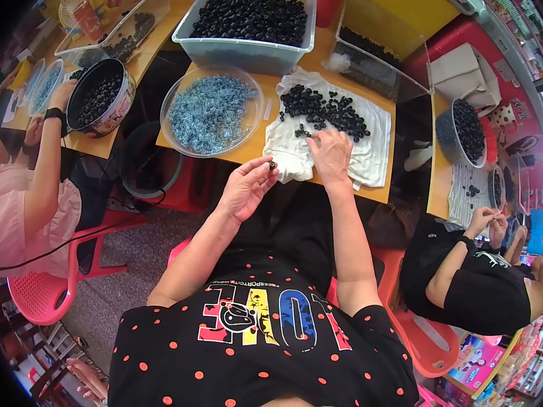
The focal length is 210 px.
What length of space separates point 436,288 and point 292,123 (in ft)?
1.961

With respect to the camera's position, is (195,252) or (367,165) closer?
(195,252)

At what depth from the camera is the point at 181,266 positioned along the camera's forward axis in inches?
13.60

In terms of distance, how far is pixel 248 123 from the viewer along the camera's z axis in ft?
1.481

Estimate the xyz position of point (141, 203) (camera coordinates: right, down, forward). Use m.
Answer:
(-0.642, 0.000, 0.888)

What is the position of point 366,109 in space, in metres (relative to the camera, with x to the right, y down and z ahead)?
(0.257, -0.260, 0.488)

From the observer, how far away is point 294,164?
459mm

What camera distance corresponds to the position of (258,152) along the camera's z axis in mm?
452

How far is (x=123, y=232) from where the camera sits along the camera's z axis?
885 millimetres

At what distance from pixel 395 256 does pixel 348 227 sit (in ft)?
1.895

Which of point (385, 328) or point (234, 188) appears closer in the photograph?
point (385, 328)

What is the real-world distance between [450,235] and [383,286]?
1.125 feet

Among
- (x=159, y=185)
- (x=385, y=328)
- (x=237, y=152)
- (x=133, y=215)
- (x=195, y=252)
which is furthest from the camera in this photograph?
(x=133, y=215)

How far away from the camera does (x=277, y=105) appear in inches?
18.20

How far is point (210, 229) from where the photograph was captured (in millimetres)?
358

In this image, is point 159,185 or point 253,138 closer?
point 253,138

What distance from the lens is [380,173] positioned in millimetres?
488

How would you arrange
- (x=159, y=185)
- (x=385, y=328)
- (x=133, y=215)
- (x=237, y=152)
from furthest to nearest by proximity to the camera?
(x=133, y=215) > (x=159, y=185) > (x=237, y=152) > (x=385, y=328)

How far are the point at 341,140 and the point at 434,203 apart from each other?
36.4 centimetres

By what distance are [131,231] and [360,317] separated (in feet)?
3.467

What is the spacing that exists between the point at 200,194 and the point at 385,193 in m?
0.647

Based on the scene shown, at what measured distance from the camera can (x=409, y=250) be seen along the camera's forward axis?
0.637m

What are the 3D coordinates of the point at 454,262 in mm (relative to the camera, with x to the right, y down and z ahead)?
(510, 172, 401)
